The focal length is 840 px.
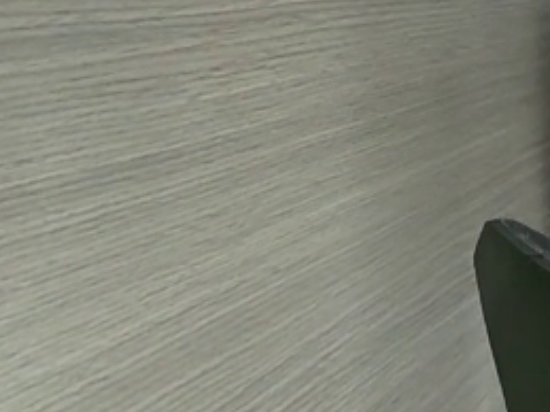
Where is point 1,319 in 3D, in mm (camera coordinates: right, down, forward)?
(-69, 28, 211)

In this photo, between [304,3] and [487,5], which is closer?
[304,3]

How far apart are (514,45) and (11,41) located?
36.4 centimetres

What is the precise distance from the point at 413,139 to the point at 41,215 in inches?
8.62

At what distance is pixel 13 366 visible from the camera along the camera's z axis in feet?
0.707

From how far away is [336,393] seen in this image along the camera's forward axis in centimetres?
35.3

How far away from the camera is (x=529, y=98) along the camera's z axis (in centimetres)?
52.4

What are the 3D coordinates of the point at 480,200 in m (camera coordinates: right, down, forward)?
(0.114, -0.004, 0.467)

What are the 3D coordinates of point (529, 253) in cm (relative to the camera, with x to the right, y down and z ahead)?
(3.8, 0.7, 12.6)

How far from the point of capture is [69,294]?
0.229 meters

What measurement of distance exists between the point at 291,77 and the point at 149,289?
0.100m

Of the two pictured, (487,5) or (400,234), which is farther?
(487,5)

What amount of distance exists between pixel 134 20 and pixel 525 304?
15.3 cm

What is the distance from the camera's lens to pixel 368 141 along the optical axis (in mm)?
357

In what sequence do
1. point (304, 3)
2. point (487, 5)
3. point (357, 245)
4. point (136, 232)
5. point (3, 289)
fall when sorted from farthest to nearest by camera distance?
1. point (487, 5)
2. point (357, 245)
3. point (304, 3)
4. point (136, 232)
5. point (3, 289)

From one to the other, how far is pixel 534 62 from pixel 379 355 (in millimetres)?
246

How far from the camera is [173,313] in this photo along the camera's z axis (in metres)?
0.264

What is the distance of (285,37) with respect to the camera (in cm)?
30.2

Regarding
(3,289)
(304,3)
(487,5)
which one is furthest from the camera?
(487,5)

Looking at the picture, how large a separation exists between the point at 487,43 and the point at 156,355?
289 millimetres

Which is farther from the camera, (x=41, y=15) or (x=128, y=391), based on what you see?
(x=128, y=391)

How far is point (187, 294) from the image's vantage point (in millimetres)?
269

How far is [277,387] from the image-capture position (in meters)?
0.315
